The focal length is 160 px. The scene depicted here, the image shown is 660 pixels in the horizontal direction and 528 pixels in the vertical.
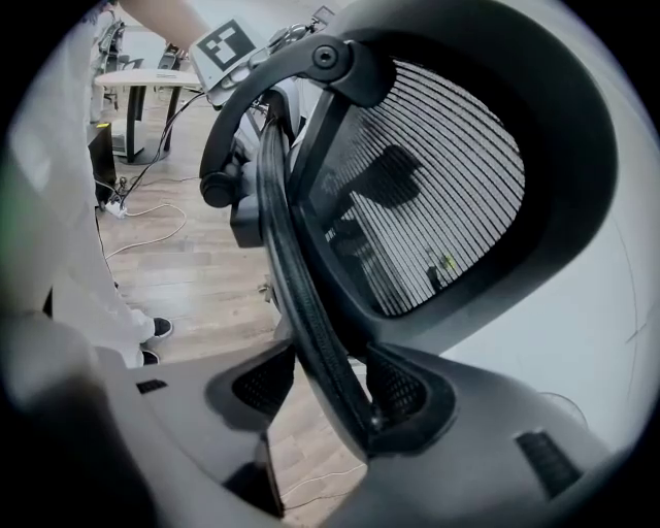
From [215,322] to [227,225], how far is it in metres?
0.699

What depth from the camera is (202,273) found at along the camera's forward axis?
0.765 meters

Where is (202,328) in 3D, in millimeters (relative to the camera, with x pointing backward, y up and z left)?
(-644, -345, 671)

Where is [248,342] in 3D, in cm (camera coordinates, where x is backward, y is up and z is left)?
(-81.2, -48.3, 49.7)

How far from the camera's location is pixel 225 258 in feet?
2.981

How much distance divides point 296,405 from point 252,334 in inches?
22.63

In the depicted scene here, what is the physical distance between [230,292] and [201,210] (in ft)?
2.200

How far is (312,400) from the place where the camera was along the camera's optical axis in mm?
900

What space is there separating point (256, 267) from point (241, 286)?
17.6 centimetres

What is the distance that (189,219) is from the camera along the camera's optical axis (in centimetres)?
83.6

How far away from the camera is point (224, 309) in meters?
0.774

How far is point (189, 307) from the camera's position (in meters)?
0.638

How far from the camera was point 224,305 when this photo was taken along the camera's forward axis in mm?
784

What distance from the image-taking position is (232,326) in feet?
2.544
